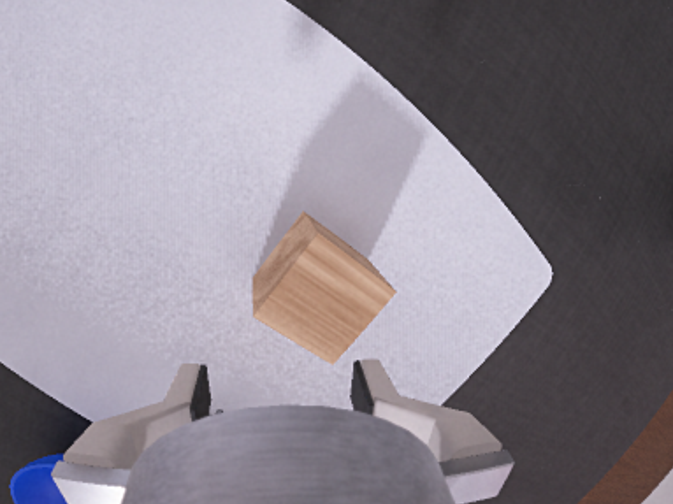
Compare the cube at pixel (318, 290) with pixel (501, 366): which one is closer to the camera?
cube at pixel (318, 290)
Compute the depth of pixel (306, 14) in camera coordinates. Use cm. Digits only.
16.7
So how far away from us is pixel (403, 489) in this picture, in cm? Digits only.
5.1
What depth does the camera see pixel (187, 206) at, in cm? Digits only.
18.1
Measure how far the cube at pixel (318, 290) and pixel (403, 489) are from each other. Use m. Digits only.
0.113
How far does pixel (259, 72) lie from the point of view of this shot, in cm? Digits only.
17.0
